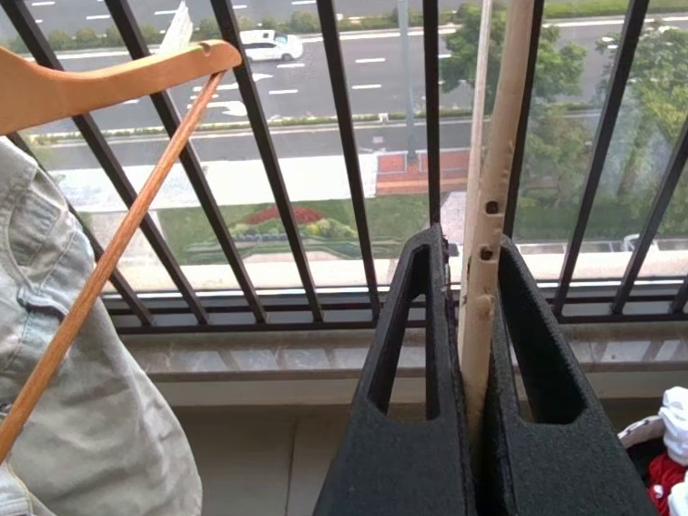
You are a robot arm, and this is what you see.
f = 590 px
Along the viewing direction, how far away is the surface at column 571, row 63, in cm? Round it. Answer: Approximately 80 cm.
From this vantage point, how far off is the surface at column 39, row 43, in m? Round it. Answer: Approximately 0.82 m.
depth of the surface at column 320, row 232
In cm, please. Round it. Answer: Approximately 116 cm.
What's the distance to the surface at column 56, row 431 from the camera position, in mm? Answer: Approximately 640 mm.
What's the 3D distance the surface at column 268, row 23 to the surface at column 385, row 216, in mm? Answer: Approximately 420 mm.
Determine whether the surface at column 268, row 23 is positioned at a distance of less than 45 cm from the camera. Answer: Nope.
